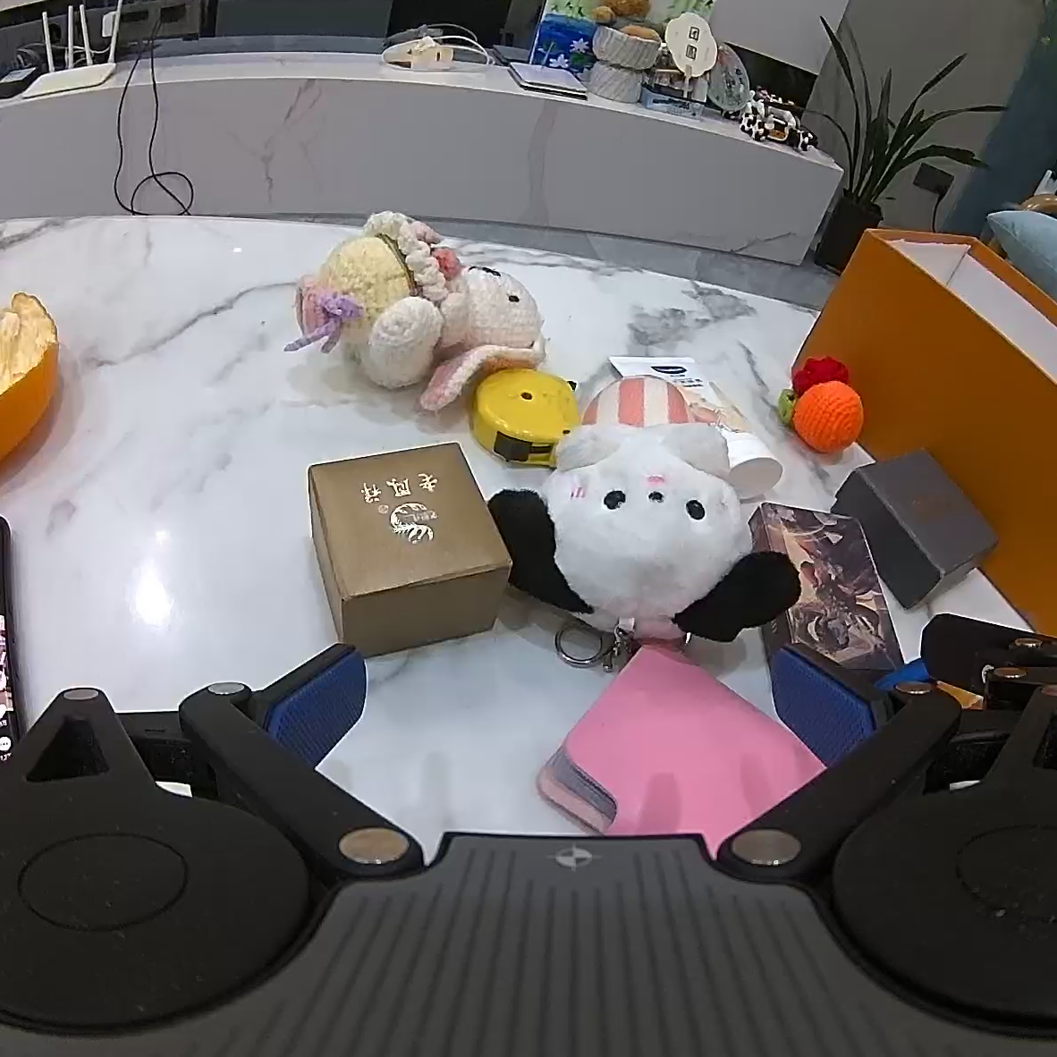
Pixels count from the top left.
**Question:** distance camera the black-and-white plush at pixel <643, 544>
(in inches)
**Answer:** 8.3 in

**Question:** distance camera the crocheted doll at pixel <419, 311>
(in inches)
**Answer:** 10.7 in

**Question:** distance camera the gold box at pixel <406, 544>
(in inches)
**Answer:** 8.2 in

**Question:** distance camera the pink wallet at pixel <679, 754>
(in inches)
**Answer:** 8.1 in

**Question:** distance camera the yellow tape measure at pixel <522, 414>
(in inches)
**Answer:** 11.9 in

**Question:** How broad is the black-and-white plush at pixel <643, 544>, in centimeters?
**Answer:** 7.9 cm

